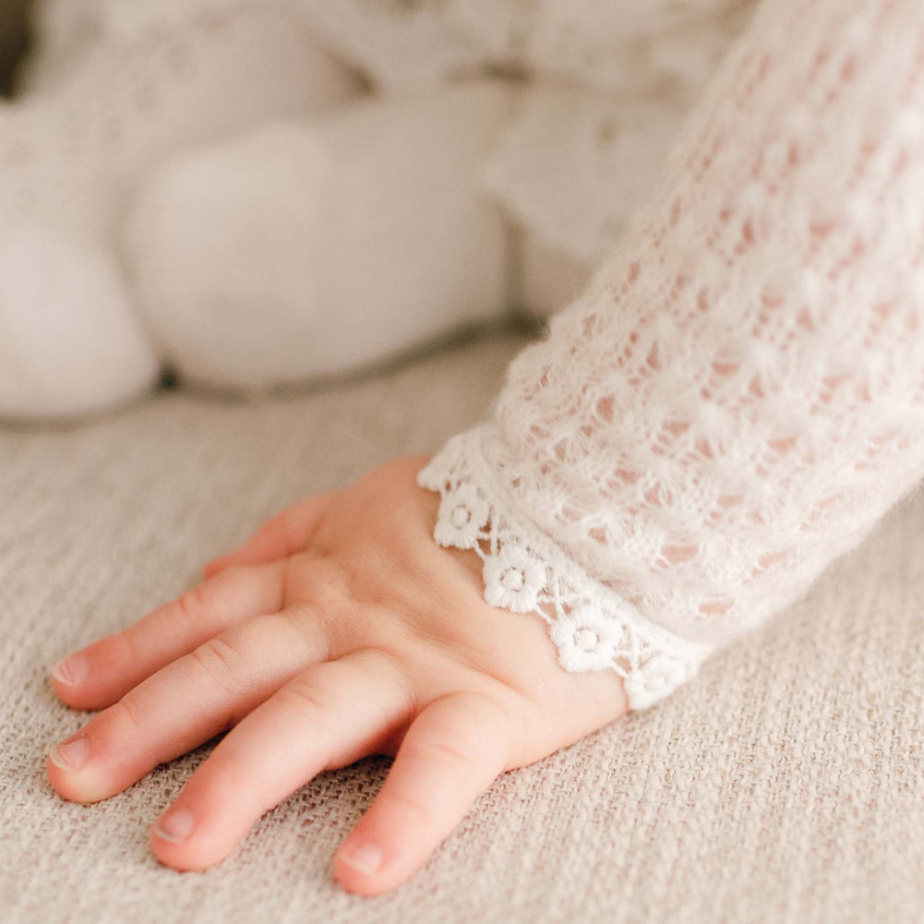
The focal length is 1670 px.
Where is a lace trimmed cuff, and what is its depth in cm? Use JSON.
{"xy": [550, 581], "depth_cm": 24.9}
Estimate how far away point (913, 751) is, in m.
0.244
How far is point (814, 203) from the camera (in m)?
0.228
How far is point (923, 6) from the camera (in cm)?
22.5
